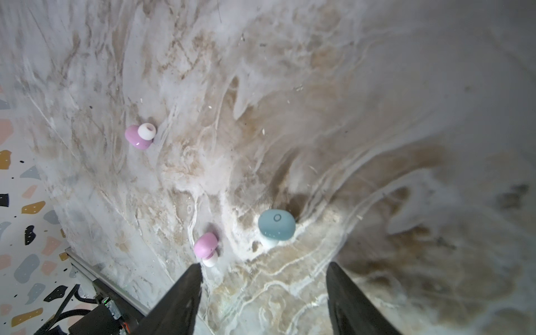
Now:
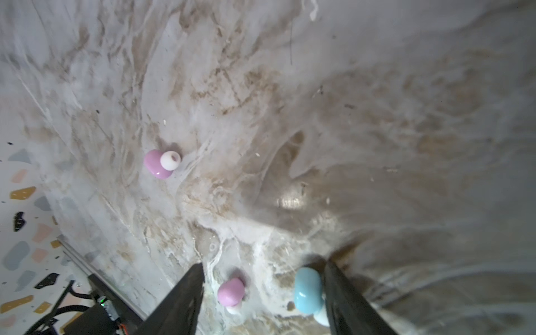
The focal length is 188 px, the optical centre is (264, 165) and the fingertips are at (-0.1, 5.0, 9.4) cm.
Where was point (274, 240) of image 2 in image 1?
[232, 184]
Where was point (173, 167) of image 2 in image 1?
[150, 137]
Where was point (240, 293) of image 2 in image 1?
[213, 244]
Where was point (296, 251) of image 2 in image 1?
[250, 188]
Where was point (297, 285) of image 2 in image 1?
[256, 222]
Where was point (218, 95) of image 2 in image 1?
[176, 63]
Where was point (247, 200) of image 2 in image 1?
[209, 152]
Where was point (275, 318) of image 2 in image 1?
[245, 265]
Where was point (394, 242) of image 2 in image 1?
[313, 152]
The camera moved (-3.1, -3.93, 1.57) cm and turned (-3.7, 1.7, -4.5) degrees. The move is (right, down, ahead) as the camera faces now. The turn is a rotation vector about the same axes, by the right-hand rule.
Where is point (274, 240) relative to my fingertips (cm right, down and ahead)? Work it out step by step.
Same point in image 1: (232, 184)
Lens distortion: small
Without the rotation = (232, 184) rotated by (3.7, -1.7, 4.5) degrees = (225, 169)
Parallax in y = 169 - 240 = -71 px
Pixels from centre = 169 - 165 = 4 px
Depth = (focal length * move down - pixels from centre * move ahead) / parallax = (188 * (-3.93) - 4 * 1.57) / (-71) = (-738.84 - 6.28) / (-71) = -745.12 / (-71) = 10.5 cm
Right of the camera ~ 0.5 cm
Down from the camera ~ 3.9 cm
From the fingertips = (right, down, depth) - fingertips = (0.5, 3.9, 10.5) - (-0.1, 5.0, 9.4) = (0.6, -1.1, 1.1) cm
Is that point where the fingertips would close? maybe
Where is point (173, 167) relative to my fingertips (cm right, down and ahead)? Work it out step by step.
Same point in image 1: (150, 137)
Lens distortion: small
Without the rotation = (150, 137) rotated by (3.7, -1.7, 4.5) degrees = (144, 114)
Parallax in y = 114 - 167 = -53 px
Pixels from centre = 114 - 165 = -51 px
Depth = (focal length * move down - pixels from centre * move ahead) / parallax = (188 * (-3.93) - (-51) * 1.57) / (-53) = (-738.84 - (-80.07)) / (-53) = -658.77 / (-53) = 12.4 cm
Right of the camera = (x - centre x) * depth / focal length = (173 - 264) * 12.4 / 188 = -6.0 cm
Down from the camera = (y - centre y) * depth / focal length = (167 - 165) * 12.4 / 188 = 0.1 cm
From the fingertips = (right, down, depth) - fingertips = (-6.0, 0.1, 12.4) - (-0.1, 5.0, 9.4) = (-5.9, -4.9, 3.0) cm
Is that point where the fingertips would close? no
